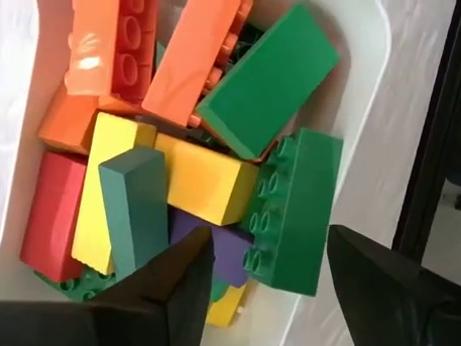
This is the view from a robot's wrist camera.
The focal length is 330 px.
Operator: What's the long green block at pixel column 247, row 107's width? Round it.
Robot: Approx. 0.03 m.
